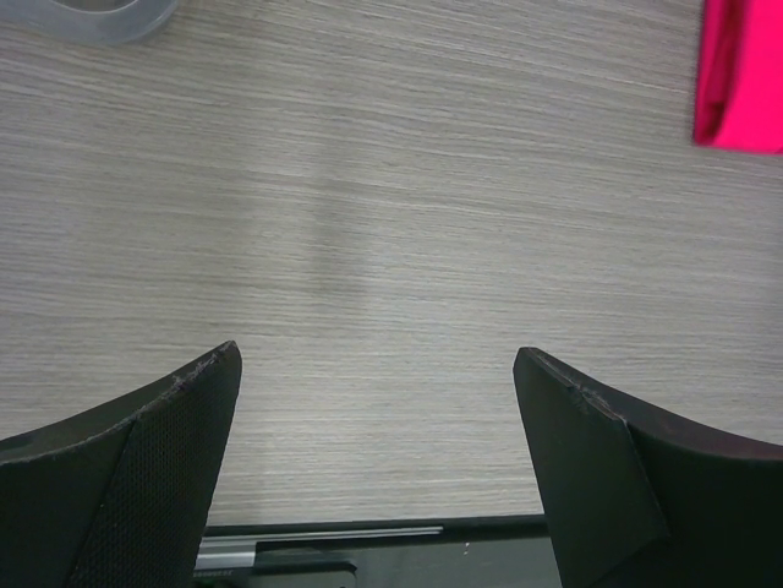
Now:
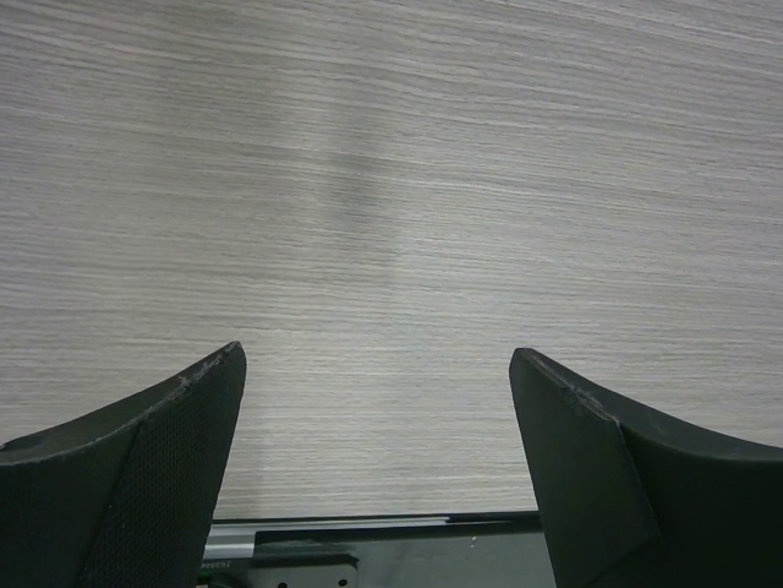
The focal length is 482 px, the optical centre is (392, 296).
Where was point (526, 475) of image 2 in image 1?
[515, 478]
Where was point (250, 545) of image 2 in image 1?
[251, 554]
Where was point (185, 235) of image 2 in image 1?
[201, 250]
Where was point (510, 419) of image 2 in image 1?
[495, 422]
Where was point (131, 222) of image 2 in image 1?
[154, 238]
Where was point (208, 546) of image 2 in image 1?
[209, 553]
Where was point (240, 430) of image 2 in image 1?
[243, 433]
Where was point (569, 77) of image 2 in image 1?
[525, 119]
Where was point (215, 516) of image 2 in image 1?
[216, 520]
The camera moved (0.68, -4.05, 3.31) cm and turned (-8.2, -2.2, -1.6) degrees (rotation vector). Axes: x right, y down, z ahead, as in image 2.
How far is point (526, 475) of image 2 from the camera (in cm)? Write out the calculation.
In image 1: (515, 478)
Lens distortion: small
Without the rotation = (515, 478) rotated by (8.2, 2.2, 1.6) degrees = (525, 408)
Shift in y = 408 − 475 = -67 px
Pixels from centre = 408 − 296 = 112 px
Depth = (focal length × move down − pixels from centre × move ahead) / shift = (482 × (-4.05) − 112 × 3.31) / (-67) = (-1952.1 − 370.72) / (-67) = -2322.82 / (-67) = 34.7 cm
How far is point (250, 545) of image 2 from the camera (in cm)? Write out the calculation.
In image 1: (251, 554)
Lens distortion: small
Without the rotation = (251, 554) rotated by (8.2, 2.2, 1.6) degrees = (273, 466)
Shift in y = 466 − 545 = -79 px
Pixels from centre = 466 − 296 = 170 px
Depth = (focal length × move down − pixels from centre × move ahead) / shift = (482 × (-4.05) − 170 × 3.31) / (-79) = (-1952.1 − 562.7) / (-79) = -2514.8 / (-79) = 31.8 cm
